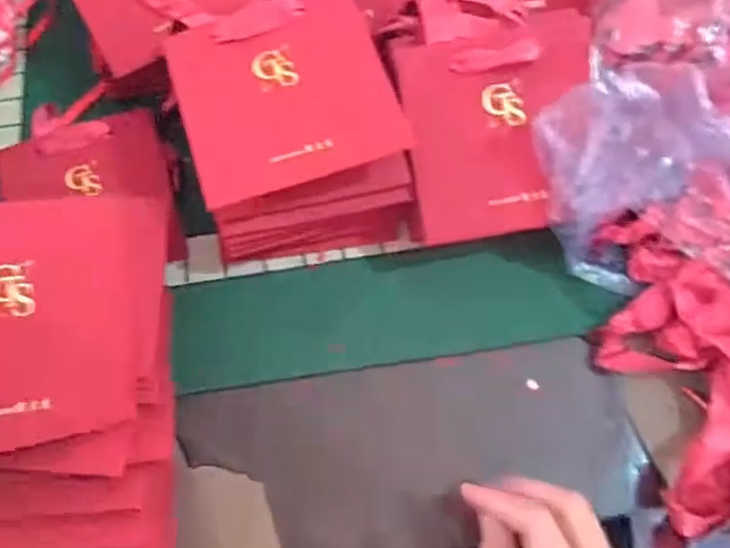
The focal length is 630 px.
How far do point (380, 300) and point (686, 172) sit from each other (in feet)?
0.721

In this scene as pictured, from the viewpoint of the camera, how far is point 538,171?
18.45 inches

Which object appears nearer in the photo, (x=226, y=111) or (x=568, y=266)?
(x=226, y=111)

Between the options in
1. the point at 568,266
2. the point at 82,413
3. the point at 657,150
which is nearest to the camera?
the point at 82,413

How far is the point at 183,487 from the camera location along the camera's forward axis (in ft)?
1.450

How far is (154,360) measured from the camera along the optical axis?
40.1 cm

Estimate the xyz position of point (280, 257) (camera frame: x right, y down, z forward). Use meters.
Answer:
(-0.068, -0.015, 0.497)

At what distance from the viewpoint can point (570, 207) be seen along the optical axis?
1.533 ft

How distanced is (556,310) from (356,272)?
0.146 metres

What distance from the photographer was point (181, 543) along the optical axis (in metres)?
0.433

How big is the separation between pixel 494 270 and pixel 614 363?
97 millimetres

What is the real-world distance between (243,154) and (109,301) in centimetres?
12.7

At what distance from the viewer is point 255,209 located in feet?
1.463

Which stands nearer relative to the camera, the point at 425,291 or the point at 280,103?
the point at 280,103

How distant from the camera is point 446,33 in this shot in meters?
0.449

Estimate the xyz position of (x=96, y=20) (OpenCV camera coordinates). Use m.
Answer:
(-0.214, -0.203, 0.457)

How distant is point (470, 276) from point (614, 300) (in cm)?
9.7

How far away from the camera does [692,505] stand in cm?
45.1

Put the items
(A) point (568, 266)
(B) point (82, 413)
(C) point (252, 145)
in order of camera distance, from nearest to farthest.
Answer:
(B) point (82, 413) → (C) point (252, 145) → (A) point (568, 266)

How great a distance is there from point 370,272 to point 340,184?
0.079 meters

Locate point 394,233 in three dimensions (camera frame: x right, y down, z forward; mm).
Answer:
(20, -35, 518)

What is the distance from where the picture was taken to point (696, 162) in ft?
1.452

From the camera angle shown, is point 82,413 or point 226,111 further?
point 226,111
